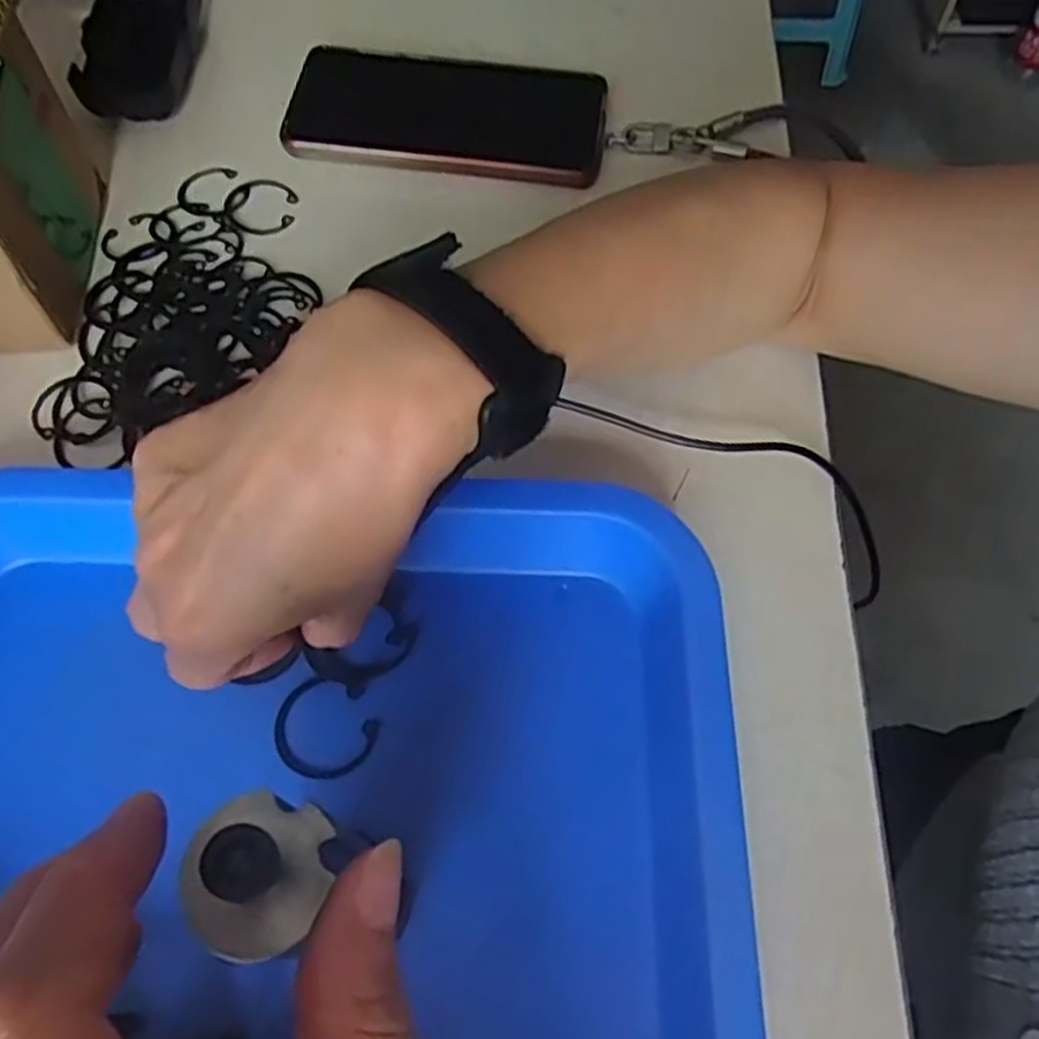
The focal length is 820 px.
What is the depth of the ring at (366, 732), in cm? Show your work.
Opposite edges: (281, 703), (362, 764)
True size across the line of sight ≈ 3.6 cm
Size in the image = sqrt((362 - 281)^2 + (764 - 703)^2) = 101 px
Distance from the camera = focal length * true size / size in the image = 820 * 3.6 / 101 = 29.2 cm
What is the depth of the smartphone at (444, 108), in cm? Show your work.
Opposite edges: (290, 98), (605, 135)
True size across the line of sight ≈ 16.6 cm
Size in the image = sqrt((605 - 290)^2 + (135 - 98)^2) = 317 px
Distance from the camera = focal length * true size / size in the image = 820 * 16.6 / 317 = 42.9 cm
